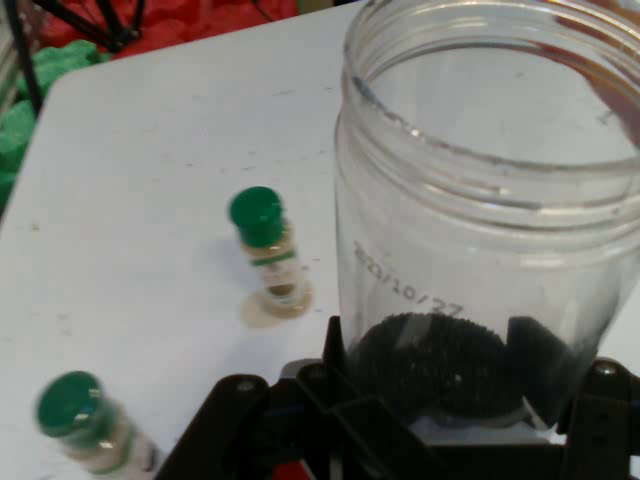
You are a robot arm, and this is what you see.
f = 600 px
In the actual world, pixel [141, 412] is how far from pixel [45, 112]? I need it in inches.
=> I'd say 18.2 in.
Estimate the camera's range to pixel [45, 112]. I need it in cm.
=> Close to 73.3 cm.
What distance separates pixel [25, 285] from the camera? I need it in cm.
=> I'd estimate 53.0 cm.
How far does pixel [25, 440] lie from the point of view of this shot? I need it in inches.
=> Pixel [25, 440] sits about 16.7 in away.
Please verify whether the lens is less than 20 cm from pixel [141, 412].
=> No
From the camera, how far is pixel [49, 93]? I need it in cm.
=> Roughly 76.2 cm from the viewpoint.
